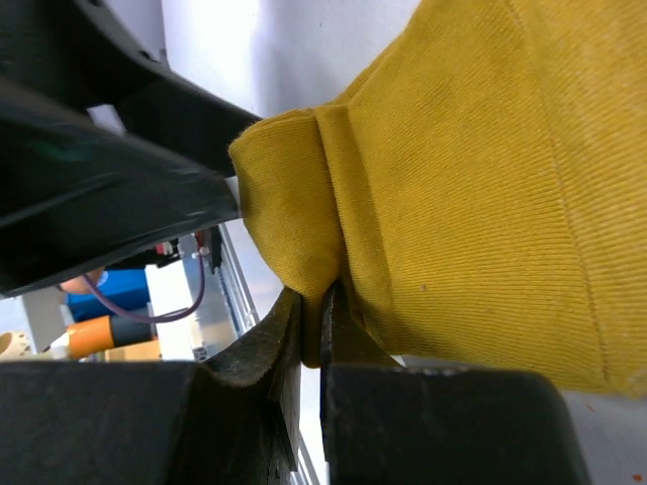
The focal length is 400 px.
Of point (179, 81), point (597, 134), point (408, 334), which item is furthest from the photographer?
point (179, 81)

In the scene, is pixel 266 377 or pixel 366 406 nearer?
pixel 366 406

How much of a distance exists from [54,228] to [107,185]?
0.093ft

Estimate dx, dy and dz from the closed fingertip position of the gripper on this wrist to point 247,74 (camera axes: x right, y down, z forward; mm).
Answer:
(-44, -116, 82)

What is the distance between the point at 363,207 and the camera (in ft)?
0.393

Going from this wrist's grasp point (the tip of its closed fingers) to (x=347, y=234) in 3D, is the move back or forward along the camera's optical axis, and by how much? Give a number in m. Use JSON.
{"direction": "back", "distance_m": 0.025}

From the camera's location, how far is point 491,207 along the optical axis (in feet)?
0.260

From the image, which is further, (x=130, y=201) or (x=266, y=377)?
(x=130, y=201)

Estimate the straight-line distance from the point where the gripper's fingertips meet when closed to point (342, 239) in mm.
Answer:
28

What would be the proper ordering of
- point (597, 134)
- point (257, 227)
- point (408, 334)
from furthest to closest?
point (257, 227) → point (408, 334) → point (597, 134)

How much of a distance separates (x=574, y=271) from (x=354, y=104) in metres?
0.078

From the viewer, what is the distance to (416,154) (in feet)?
0.319

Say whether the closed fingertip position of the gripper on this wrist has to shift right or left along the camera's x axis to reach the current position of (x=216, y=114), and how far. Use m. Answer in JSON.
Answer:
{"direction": "left", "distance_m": 0.045}

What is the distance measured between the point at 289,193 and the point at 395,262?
0.131ft

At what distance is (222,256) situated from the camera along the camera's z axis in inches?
16.59

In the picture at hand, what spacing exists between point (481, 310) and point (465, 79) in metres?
0.048

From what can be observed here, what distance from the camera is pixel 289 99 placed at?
18.1 centimetres

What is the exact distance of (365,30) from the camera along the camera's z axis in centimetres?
11.8

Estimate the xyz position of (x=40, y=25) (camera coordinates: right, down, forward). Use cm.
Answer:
(-12.0, -8.8, 16.2)

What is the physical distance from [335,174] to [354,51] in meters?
0.040

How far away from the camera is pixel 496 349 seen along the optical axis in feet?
0.277

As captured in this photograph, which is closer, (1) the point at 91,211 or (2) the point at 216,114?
(1) the point at 91,211

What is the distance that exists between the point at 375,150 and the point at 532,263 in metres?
0.056

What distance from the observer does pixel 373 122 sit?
0.112 meters

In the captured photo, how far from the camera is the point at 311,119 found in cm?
12.6

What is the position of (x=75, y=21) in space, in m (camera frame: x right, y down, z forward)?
(-0.109, -0.093, 0.167)

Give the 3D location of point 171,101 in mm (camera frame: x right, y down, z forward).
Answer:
(-71, -62, 176)
